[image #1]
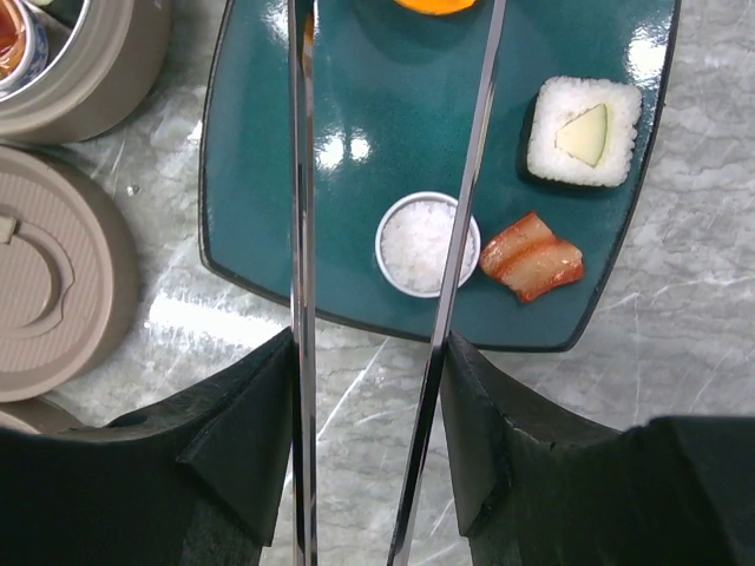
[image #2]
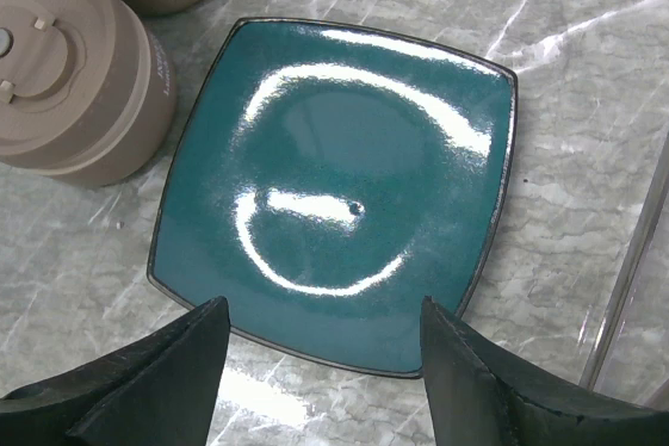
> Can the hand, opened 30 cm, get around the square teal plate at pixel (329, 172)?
yes
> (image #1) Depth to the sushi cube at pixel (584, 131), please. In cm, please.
17.9
